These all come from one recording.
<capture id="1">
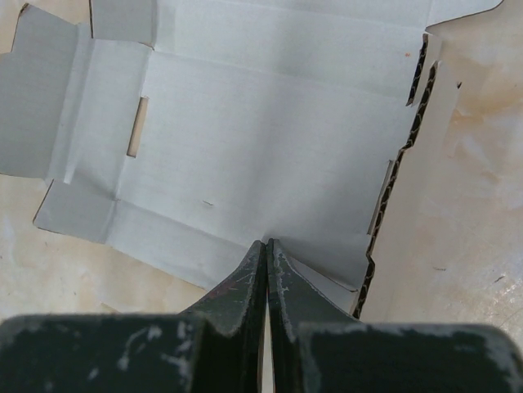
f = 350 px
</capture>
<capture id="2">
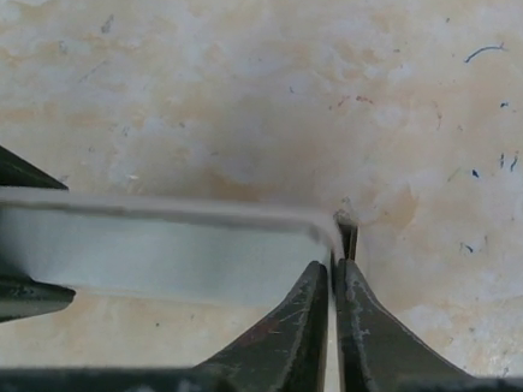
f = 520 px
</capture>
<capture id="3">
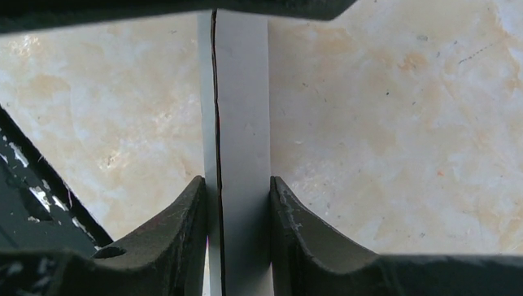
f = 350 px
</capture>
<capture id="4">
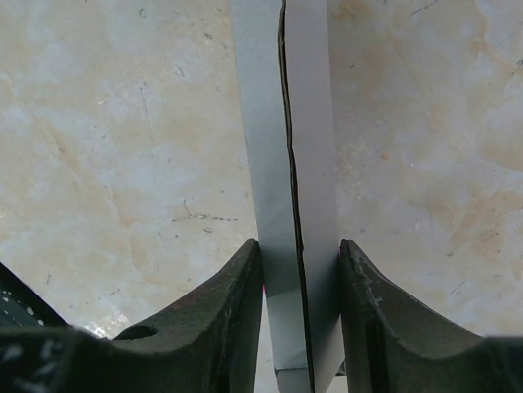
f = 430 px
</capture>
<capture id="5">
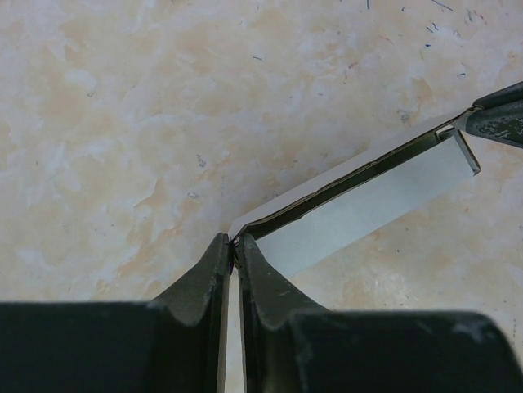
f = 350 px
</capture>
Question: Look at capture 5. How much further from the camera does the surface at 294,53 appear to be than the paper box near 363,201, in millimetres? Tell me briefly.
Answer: Around 102 millimeters deeper.

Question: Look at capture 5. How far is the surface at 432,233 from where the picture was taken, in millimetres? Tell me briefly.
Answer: The surface at 432,233 sits about 257 millimeters away.

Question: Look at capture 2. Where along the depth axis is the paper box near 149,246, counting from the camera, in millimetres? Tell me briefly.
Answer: About 171 millimeters from the camera.

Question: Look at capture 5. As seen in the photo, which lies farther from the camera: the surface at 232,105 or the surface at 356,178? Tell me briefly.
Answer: The surface at 232,105 is further.

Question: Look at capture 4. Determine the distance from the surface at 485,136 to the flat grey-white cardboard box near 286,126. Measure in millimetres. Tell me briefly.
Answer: Best guess: 135 millimeters.

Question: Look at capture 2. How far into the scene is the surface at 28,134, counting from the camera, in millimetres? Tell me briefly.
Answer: It's roughly 279 millimeters from the lens.

